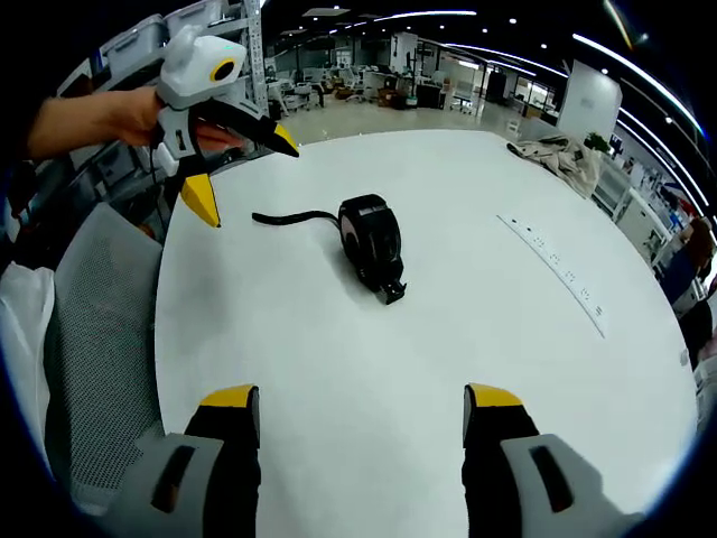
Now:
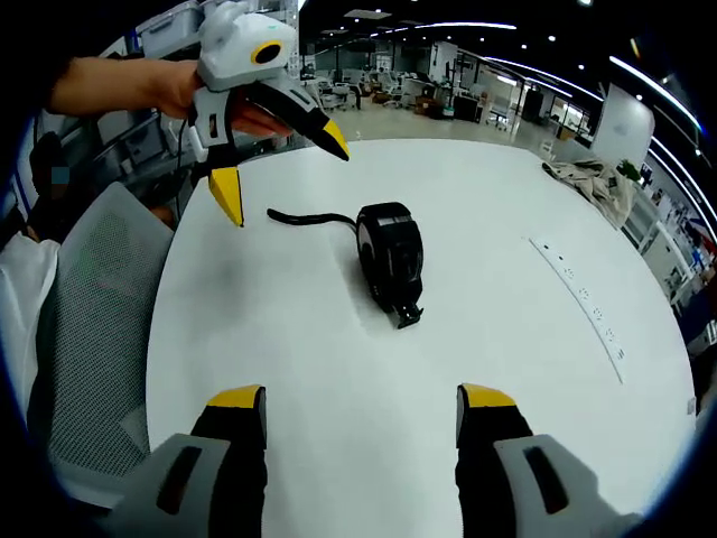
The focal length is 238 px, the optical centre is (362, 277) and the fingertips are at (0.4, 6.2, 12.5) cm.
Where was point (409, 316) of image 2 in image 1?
[395, 292]
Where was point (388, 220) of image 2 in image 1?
[367, 210]
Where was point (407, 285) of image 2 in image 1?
[389, 264]
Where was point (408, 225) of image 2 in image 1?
[385, 213]
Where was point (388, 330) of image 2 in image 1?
[377, 306]
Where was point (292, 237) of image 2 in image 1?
[278, 236]
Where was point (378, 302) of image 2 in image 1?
[365, 283]
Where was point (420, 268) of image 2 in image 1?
[399, 249]
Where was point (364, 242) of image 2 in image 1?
[348, 232]
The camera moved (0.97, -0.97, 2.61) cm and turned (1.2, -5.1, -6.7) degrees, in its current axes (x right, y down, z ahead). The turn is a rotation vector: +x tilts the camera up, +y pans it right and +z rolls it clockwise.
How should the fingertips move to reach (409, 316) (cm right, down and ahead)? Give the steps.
Match in image 1: (395, 292)
Lens distortion: small
Without the rotation = (395, 292) rotated by (-1.2, 5.1, 6.7) degrees = (415, 302)
Disparity in y = 302 - 316 = -14 px
Pixels from centre = 302 - 277 = 25 px
Depth = (focal length · move down - pixels from centre · move ahead) / disparity = (238 · (-0.97) - 25 · 2.61) / (-14) = (-230.86 - 65.25) / (-14) = -296.11 / (-14) = 21.2 cm
Right of the camera = (x - centre x) · depth / focal length = (409 - 362) · 21.2 / 238 = 4.2 cm
Down from the camera = (y - centre y) · depth / focal length = (316 - 277) · 21.2 / 238 = 3.5 cm
From the fingertips = (right, down, depth) - fingertips = (4.2, 3.5, 21.2) - (0.4, 6.2, 12.5) = (3.8, -2.7, 8.7) cm
Would the fingertips close on that exact spot? no
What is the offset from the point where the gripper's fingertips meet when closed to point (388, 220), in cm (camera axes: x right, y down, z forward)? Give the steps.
Match in image 1: (367, 210)
Lens distortion: small
Without the rotation = (367, 210) rotated by (-1.2, 5.1, 6.7) degrees = (396, 217)
Disparity in x = 396 - 388 = 8 px, too small to triangulate
Depth ≈ 19.7 cm
Right of the camera = (x - centre x) · depth / focal length = (388 - 362) · 19.7 / 238 = 2.2 cm
Down from the camera = (y - centre y) · depth / focal length = (220 - 277) · 19.7 / 238 = -4.7 cm
From the fingertips = (right, down, depth) - fingertips = (2.2, -4.7, 19.7) - (0.4, 6.2, 12.5) = (1.8, -10.9, 7.2) cm
Would the fingertips close on that exact spot? no
